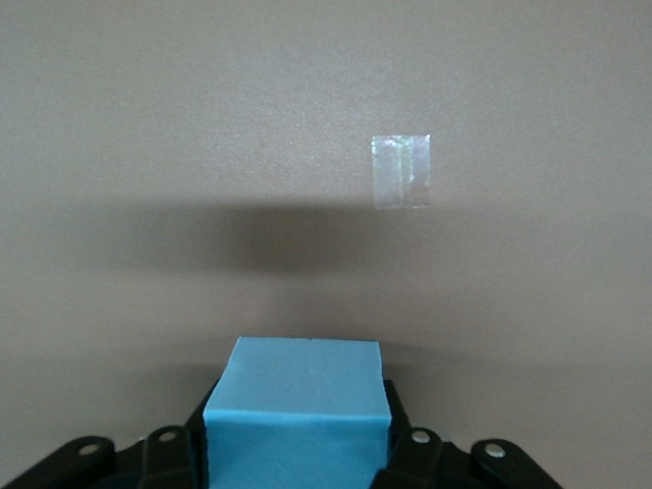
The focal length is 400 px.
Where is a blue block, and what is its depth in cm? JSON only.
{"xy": [297, 418], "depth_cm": 12.0}
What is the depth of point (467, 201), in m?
0.169
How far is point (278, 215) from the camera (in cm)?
16.8
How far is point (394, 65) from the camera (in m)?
0.158
